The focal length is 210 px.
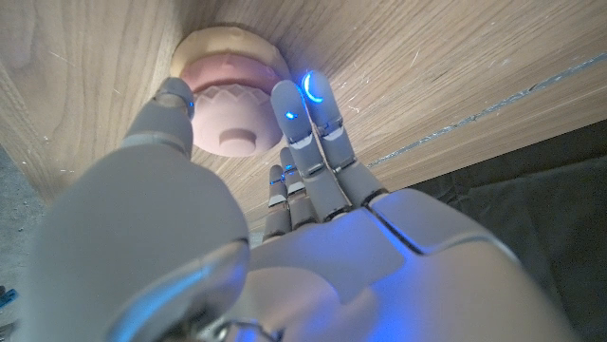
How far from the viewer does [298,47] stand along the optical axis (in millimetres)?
163

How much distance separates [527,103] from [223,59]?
0.381 metres

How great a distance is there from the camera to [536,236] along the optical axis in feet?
1.322

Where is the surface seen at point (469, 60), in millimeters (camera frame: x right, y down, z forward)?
(158, -98, 197)

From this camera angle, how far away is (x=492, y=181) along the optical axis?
464 mm

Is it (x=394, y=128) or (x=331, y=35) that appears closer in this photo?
(x=331, y=35)

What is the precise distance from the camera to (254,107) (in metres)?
0.134

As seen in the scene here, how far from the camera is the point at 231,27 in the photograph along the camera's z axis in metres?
0.140

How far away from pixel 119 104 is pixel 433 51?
0.278 meters

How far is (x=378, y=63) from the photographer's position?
186 millimetres

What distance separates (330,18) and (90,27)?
0.497 ft

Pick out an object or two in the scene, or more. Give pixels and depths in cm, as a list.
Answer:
- pink disk (229,114): 13.1 cm
- tan disk (223,43): 13.5 cm

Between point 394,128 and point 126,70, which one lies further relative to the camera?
point 394,128

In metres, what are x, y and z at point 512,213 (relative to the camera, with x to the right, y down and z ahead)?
(0.436, 0.070, 0.433)

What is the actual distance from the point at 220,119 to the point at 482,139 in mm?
434

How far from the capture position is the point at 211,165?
0.322 m

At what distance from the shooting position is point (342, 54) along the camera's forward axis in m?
0.173

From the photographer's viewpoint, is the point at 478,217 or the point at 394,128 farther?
the point at 478,217
